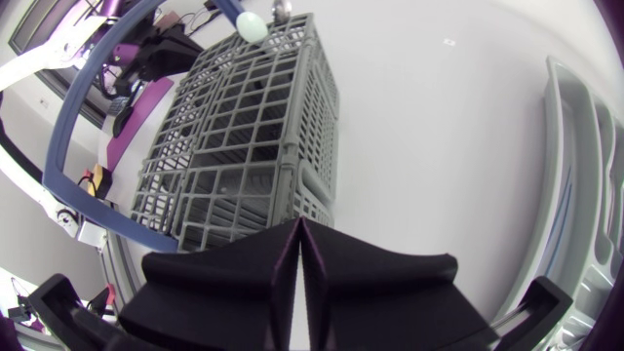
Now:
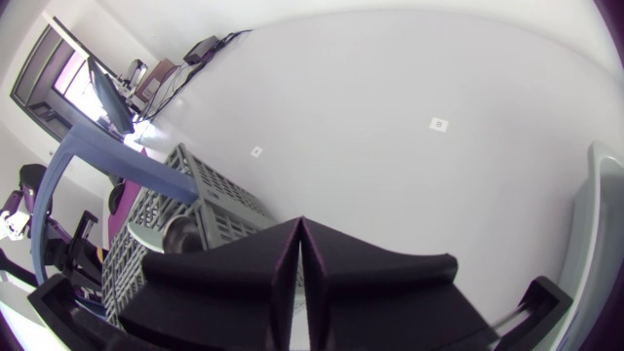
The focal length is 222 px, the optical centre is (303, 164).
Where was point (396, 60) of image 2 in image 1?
[417, 10]
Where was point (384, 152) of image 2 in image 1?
[415, 50]
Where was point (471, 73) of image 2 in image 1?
[469, 24]
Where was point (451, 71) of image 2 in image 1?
[456, 21]
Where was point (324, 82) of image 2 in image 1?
[364, 14]
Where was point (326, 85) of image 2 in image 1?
[366, 16]
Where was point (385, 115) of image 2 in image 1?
[413, 34]
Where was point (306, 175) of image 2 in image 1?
[360, 58]
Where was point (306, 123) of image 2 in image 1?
[354, 33]
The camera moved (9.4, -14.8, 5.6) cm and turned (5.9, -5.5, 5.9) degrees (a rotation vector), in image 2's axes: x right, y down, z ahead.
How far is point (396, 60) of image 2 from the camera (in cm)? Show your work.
Match in image 1: (417, 10)
Lens distortion: too large to triangulate
Depth: about 26.5 cm
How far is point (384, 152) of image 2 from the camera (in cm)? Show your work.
Match in image 1: (415, 50)
Lens distortion: too large to triangulate
Depth: about 21.2 cm
